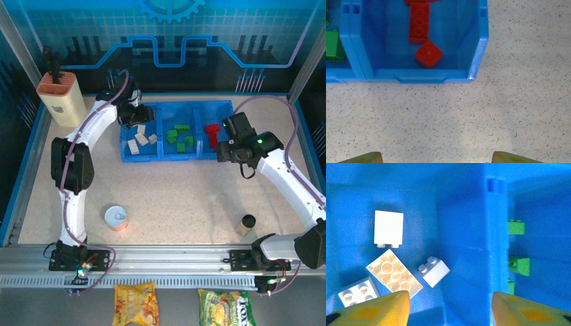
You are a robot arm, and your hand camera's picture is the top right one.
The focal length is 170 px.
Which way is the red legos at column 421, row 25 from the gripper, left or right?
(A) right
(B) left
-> B
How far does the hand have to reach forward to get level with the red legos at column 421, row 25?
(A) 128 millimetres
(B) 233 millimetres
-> B
